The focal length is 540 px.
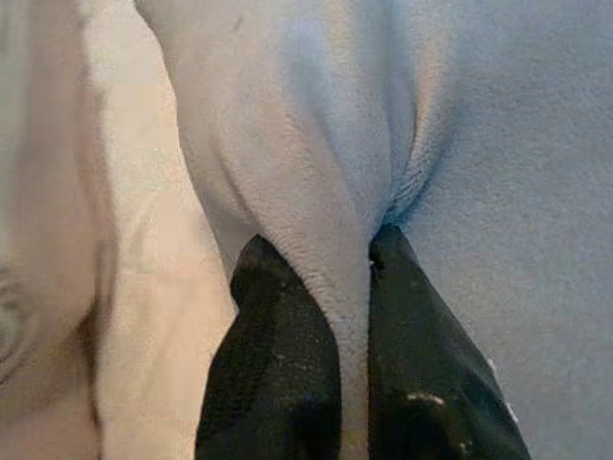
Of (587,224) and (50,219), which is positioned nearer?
(587,224)

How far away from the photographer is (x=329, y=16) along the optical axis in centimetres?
10.4

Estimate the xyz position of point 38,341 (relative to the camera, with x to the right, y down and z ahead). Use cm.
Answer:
(-15.3, 6.3, 30.0)

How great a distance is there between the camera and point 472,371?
2.52 inches

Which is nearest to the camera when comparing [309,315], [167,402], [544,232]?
[309,315]

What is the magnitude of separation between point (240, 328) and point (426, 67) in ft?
0.21

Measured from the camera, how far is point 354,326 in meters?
0.07

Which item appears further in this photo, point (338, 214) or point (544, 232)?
point (544, 232)

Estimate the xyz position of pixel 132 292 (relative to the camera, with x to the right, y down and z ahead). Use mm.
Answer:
(-134, 49, 408)

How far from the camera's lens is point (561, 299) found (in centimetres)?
9.7

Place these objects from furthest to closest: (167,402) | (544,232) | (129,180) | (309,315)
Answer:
1. (129,180)
2. (167,402)
3. (544,232)
4. (309,315)

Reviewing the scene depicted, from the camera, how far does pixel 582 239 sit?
0.335 ft

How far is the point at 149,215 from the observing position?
1.507 ft

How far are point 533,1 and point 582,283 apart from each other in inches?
2.46

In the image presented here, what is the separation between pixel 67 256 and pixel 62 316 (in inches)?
2.78

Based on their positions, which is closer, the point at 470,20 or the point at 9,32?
the point at 470,20

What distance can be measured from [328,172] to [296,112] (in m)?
0.01

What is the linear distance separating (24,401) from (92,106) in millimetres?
426

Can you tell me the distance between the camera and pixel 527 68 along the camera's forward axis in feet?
0.36

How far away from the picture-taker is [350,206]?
0.08 metres

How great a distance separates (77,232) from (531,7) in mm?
398

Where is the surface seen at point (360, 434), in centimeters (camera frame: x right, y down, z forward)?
(0.7, 2.6, 6.8)

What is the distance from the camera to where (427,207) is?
102 mm
